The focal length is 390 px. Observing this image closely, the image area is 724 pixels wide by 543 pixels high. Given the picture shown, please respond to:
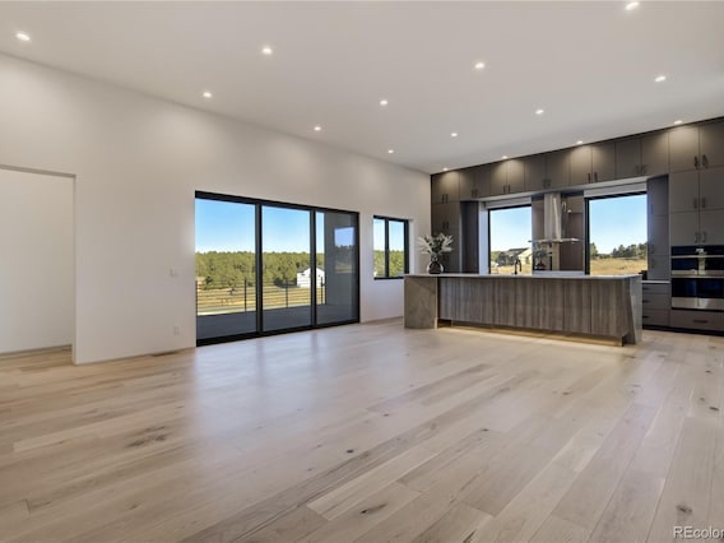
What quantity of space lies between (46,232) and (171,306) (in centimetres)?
220

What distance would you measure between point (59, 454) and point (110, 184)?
3.48 metres

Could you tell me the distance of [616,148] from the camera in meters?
7.04

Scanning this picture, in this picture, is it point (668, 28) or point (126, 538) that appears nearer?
point (126, 538)

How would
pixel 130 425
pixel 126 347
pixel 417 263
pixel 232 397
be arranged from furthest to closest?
pixel 417 263, pixel 126 347, pixel 232 397, pixel 130 425

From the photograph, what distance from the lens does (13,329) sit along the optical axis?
16.8 feet

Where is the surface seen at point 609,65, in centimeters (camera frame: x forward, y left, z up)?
(448, -274, 228)

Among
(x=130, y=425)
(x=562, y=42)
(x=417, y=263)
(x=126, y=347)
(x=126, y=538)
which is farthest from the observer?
(x=417, y=263)

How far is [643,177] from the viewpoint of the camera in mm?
6836

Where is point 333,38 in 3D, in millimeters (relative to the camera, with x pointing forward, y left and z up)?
(3797, 282, 2243)

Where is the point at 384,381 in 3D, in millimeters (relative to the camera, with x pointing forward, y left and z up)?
(3703, -203, -1032)

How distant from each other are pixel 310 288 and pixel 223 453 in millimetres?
4761

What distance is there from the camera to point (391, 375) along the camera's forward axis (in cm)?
393

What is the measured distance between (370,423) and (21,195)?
5.67 meters

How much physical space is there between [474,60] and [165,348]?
512cm

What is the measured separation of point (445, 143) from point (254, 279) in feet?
13.6

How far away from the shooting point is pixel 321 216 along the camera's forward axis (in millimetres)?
7204

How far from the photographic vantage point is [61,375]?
3988 millimetres

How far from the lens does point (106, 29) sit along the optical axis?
3.59m

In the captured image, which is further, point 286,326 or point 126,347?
point 286,326

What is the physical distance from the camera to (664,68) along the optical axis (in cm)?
459

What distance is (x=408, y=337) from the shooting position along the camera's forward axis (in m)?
6.14

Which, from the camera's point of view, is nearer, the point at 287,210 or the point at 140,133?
the point at 140,133
